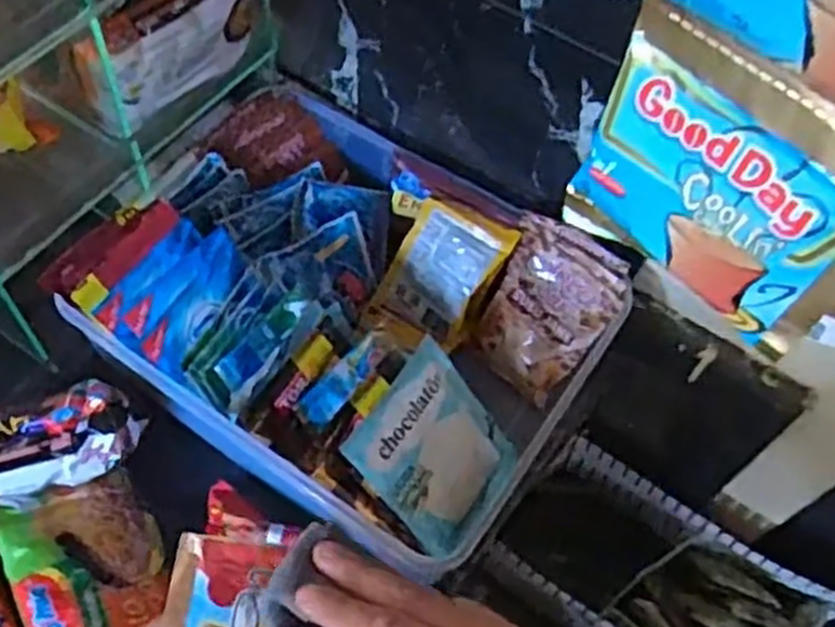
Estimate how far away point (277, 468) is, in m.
0.535
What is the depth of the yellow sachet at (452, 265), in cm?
61.9
